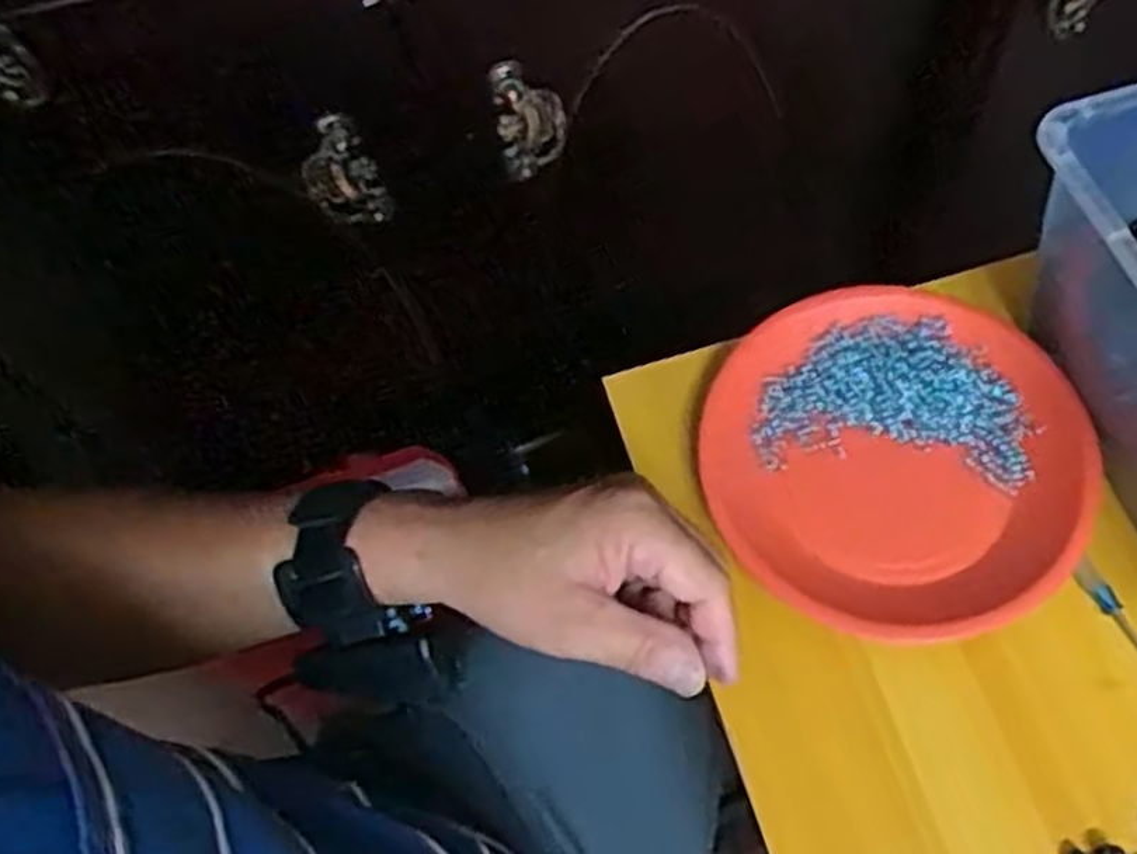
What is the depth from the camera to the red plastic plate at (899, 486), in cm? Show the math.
Edges: (697, 464), (1103, 464)
Actual size across the view: about 21.6 cm
Size in the image = 1103 - 697 = 406 px
Focal length: about 1010 px
Depth = focal length * actual size / size in the image = 1010 * 21.6 / 406 = 53.7 cm
